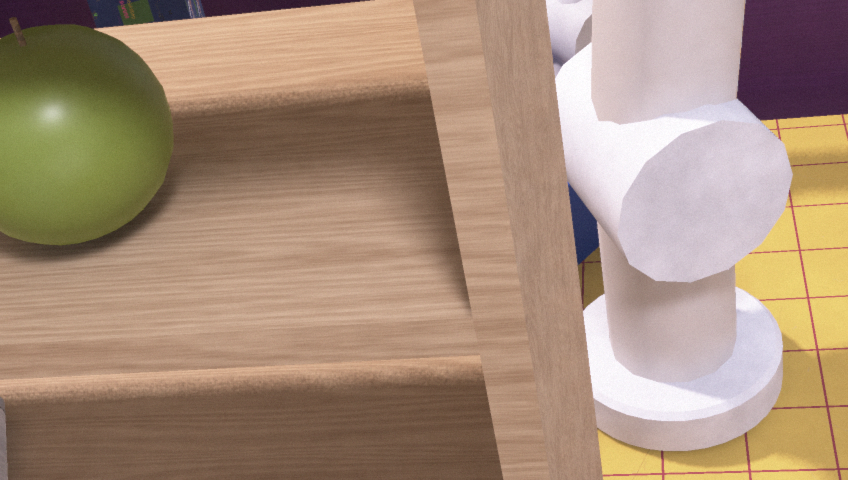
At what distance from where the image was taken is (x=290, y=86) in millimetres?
550

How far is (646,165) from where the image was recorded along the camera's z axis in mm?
692

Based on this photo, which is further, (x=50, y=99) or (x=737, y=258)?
(x=737, y=258)

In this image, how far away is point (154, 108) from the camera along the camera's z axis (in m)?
0.462

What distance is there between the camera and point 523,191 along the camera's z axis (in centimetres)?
43.7

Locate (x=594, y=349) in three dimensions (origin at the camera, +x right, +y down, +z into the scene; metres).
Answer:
(0.111, 0.071, 0.859)

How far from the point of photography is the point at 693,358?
812 millimetres

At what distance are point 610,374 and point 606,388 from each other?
13 mm

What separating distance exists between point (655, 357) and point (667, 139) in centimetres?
17.6

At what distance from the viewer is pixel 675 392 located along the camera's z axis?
0.817 m

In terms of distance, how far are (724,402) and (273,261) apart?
0.429 metres

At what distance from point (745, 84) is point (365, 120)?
26.70 inches

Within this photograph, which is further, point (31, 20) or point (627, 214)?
point (31, 20)

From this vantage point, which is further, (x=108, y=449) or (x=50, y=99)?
(x=108, y=449)

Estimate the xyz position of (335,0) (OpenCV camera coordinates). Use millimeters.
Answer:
(-75, -202, 1116)

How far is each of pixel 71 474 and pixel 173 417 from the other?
5.5 cm

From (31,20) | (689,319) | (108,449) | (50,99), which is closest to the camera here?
(50,99)

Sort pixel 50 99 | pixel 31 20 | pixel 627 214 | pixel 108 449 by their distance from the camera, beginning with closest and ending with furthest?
pixel 50 99 → pixel 108 449 → pixel 627 214 → pixel 31 20

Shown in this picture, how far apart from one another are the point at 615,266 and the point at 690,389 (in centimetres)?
9.6

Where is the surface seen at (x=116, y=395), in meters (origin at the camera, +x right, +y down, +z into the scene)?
(-0.157, 0.079, 0.673)

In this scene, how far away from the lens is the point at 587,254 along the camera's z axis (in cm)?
98.6

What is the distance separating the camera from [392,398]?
0.638m

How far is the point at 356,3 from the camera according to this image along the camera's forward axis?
0.599m
